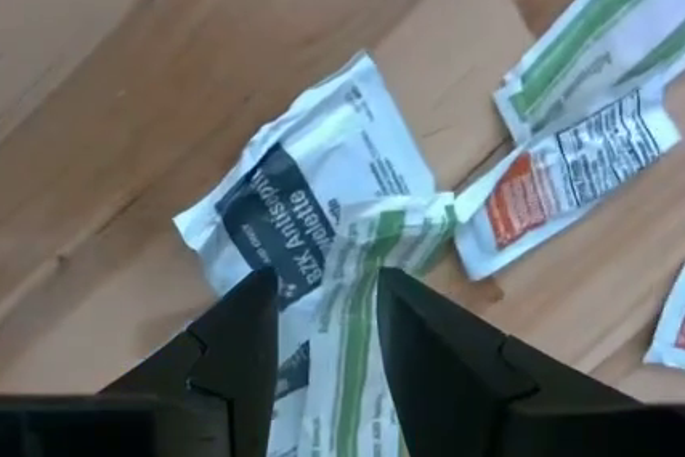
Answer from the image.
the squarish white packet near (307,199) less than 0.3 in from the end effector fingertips no
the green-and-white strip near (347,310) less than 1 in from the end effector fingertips yes
